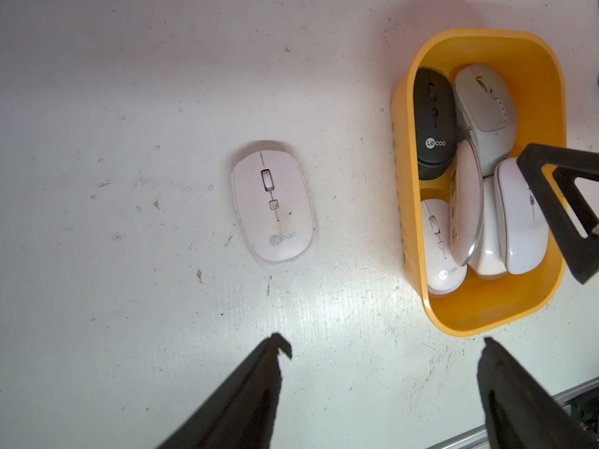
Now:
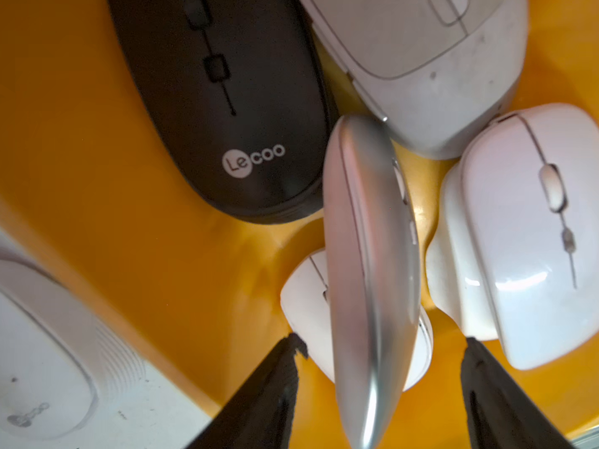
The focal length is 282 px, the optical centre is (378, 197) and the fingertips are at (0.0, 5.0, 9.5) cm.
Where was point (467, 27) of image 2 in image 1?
[506, 124]
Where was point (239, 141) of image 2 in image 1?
[433, 136]
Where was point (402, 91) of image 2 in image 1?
[486, 136]
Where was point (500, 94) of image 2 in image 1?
[508, 150]
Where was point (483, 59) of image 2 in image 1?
[507, 136]
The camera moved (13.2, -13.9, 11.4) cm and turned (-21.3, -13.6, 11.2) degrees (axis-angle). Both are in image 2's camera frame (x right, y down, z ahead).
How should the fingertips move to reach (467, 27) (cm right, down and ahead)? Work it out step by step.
In image 1: (506, 124)
Lens distortion: small
With the camera's turn undone = (506, 124) rotated by (21.3, 13.6, -11.2) degrees = (606, -79)
Shift in x = 606 − 467 = 139 px
Pixels from centre = 606 − 378 = 228 px
Depth = (focal length × move right − pixels from centre × move ahead) / shift = (282 × 13.2 − 228 × 11.4) / 139 = (3722.4 − 2599.2) / 139 = 1123.2 / 139 = 8.1 cm
Right of the camera ≈ 2.5 cm
Down from the camera ≈ -4.6 cm
Offset = (right, down, depth) − fingertips = (2.5, -4.6, 8.1) − (0.0, 5.0, 9.5) = (2.5, -9.6, -1.4) cm
Would the fingertips close on that exact spot? no
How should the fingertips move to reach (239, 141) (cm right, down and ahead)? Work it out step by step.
In image 1: (433, 136)
Lens distortion: small
With the camera's turn undone = (433, 136) rotated by (21.3, 13.6, -11.2) degrees = (497, -22)
Shift in x = 497 − 239 = 258 px
Pixels from centre = 497 − 378 = 119 px
Depth = (focal length × move right − pixels from centre × move ahead) / shift = (282 × 13.2 − 119 × 11.4) / 258 = (3722.4 − 1356.6) / 258 = 2365.8 / 258 = 9.2 cm
Right of the camera = (x − centre x) × depth / focal length = (239 − 378) × 9.2 / 282 = -4.5 cm
Down from the camera = (y − centre y) × depth / focal length = (141 − 197) × 9.2 / 282 = -1.8 cm
Offset = (right, down, depth) − fingertips = (-4.5, -1.8, 9.2) − (0.0, 5.0, 9.5) = (-4.5, -6.8, -0.3) cm
Would the fingertips close on that exact spot? no
